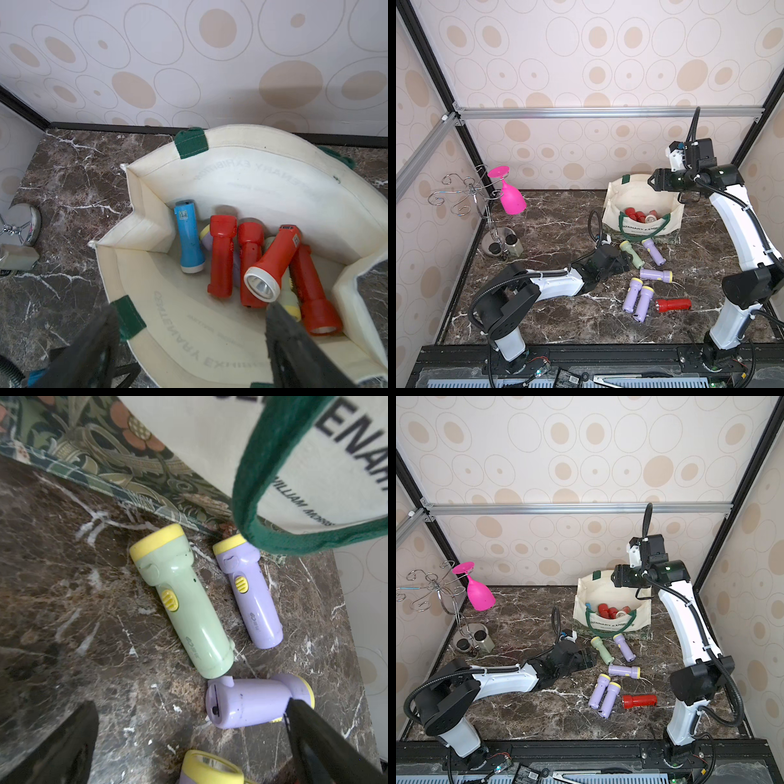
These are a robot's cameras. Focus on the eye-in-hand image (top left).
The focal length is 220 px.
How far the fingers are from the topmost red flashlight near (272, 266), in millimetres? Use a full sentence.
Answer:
The topmost red flashlight near (272, 266) is located 235 millimeters from the end effector's fingertips.
